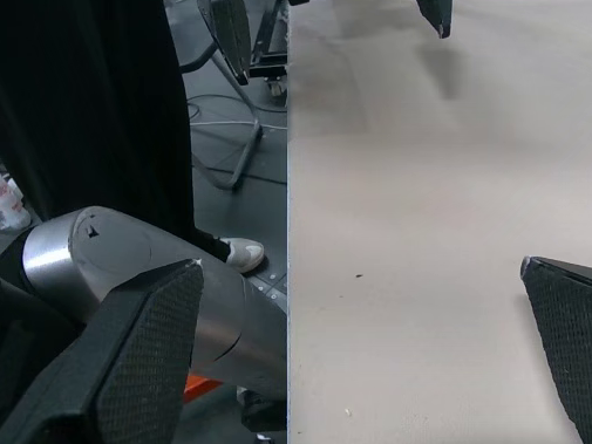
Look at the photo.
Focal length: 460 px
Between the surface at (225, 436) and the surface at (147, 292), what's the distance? 88.7cm
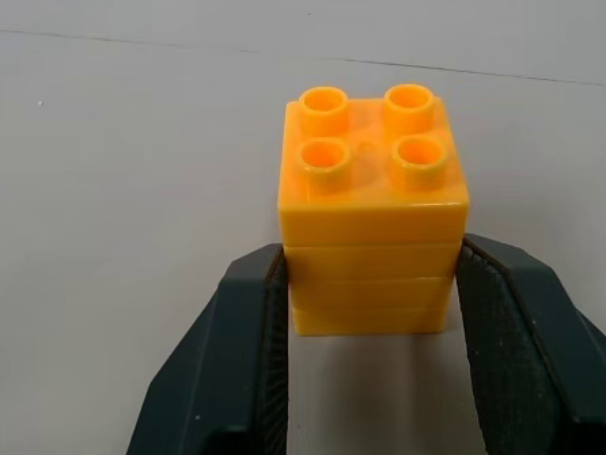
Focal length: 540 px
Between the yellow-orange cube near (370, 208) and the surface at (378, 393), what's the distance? 3.6cm
